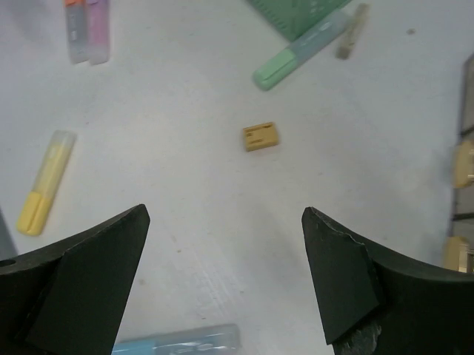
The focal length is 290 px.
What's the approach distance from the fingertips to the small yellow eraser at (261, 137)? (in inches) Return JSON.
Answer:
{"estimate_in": 5.3}
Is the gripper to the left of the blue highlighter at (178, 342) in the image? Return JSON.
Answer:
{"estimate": false}
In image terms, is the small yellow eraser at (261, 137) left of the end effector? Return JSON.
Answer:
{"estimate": false}
